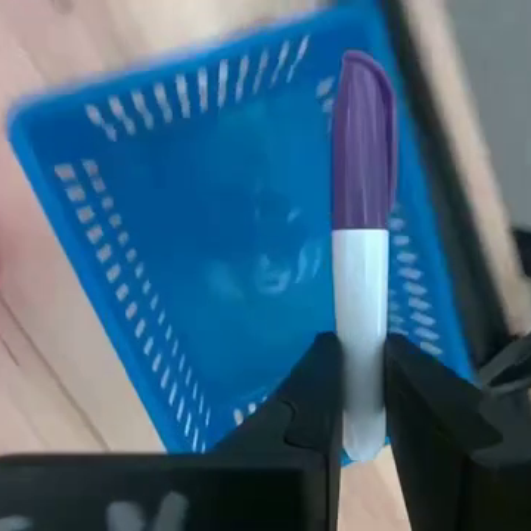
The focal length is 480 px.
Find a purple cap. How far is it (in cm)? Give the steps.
Location: (365, 105)
Endpoints: (332, 140), (396, 140)
Span in pixels = 396 - 332 = 64 px
Real span ≈ 1.4 cm
Depth = focal length × real span / span in pixels = 480 × 1.4 / 64 = 10.5 cm
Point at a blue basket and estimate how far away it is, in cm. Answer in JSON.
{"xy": [174, 154], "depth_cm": 19.2}
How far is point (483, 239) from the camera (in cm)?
23.2
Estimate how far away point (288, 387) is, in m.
0.078
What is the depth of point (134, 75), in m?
0.128
